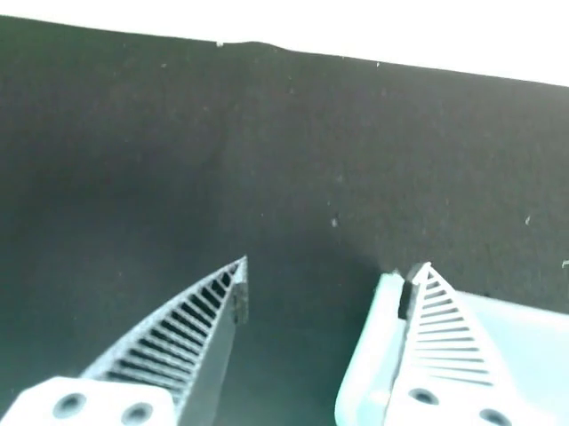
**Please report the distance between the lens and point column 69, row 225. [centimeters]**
around 40.1 cm

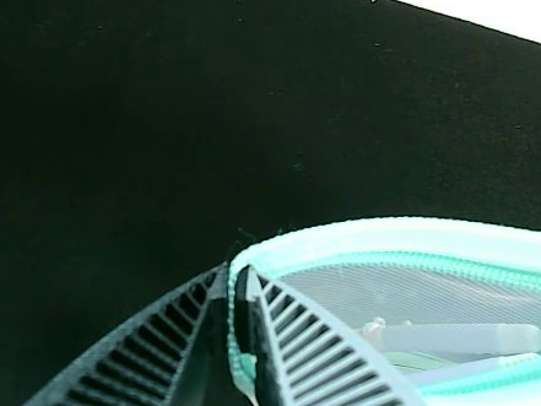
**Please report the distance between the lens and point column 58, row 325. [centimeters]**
around 27.5 cm

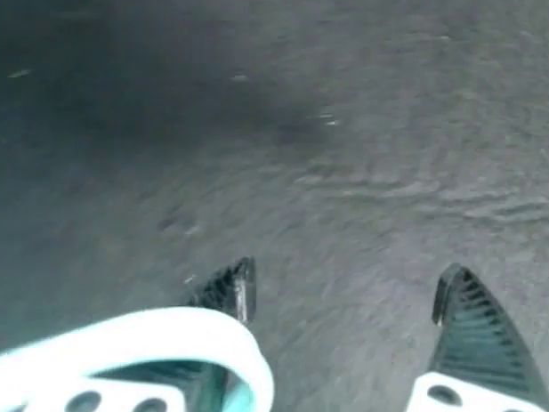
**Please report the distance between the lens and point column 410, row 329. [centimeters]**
around 19.6 cm

